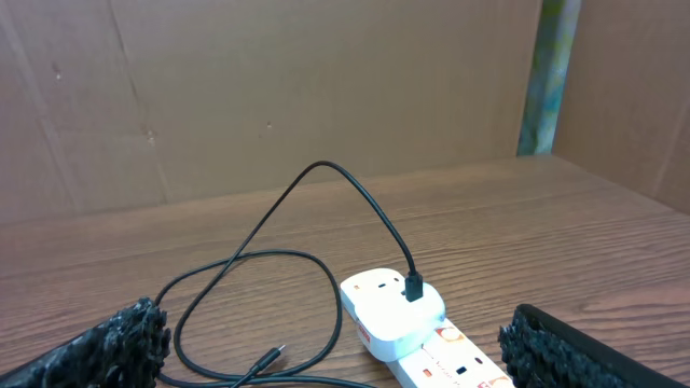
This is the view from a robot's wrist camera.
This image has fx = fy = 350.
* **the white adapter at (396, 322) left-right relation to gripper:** right
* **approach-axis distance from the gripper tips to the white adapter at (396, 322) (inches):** 5.1
